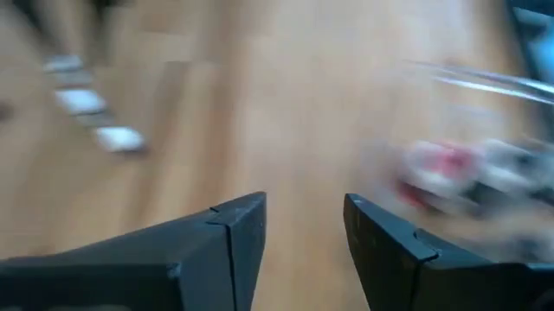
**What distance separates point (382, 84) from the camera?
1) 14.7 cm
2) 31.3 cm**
2

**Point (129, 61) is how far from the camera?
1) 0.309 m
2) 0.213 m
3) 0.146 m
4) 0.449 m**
1

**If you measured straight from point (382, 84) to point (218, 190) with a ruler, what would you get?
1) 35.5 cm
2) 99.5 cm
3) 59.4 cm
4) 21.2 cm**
4

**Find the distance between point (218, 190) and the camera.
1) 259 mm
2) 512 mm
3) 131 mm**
1

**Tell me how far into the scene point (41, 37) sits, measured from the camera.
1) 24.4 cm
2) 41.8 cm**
1

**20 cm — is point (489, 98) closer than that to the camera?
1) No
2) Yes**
1

